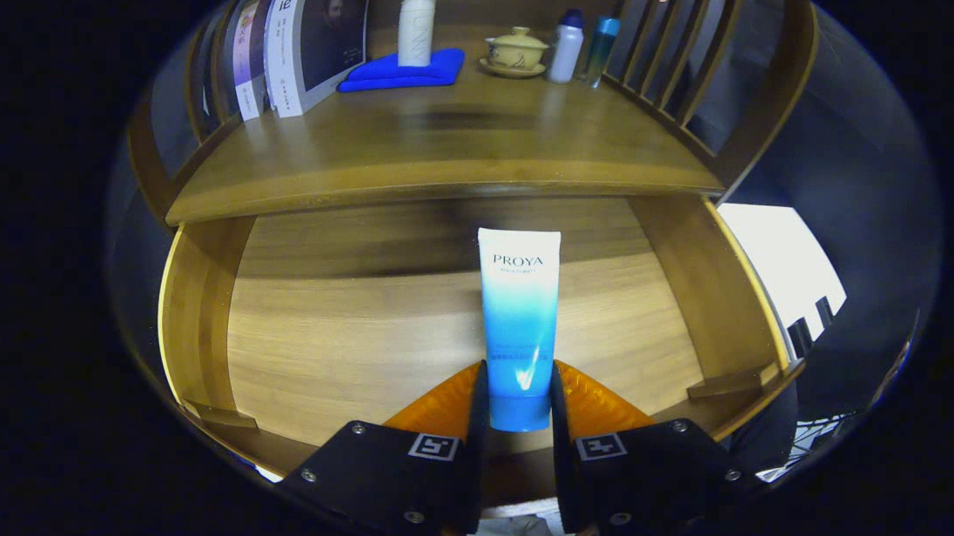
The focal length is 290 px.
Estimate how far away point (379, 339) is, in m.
0.20
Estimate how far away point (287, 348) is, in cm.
17.0
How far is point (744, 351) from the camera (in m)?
0.17
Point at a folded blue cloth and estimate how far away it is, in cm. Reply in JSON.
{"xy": [405, 70], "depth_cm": 23.9}
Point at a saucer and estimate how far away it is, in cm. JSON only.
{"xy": [513, 72], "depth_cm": 28.3}
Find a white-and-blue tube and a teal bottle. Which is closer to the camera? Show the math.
White-and-blue tube: at (519, 312), depth ≈ 12.0 cm
Teal bottle: at (601, 49), depth ≈ 28.8 cm
Depths: 12.0 < 28.8
Closer: white-and-blue tube
